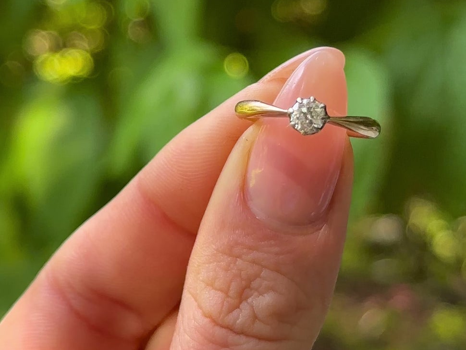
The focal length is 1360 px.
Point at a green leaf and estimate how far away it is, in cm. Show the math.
Pixel: (451, 99)
Edges: (451, 8), (453, 209)
Span in the image = √((453 − 451)² + (209 − 8)²) = 201 px
Actual span ≈ 10.2 cm
Distance = focal length × actual span / span in the image = 1360 × 10.2 / 201 = 69.0 cm
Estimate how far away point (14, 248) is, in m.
0.83
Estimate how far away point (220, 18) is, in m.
0.86
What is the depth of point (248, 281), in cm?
48.7
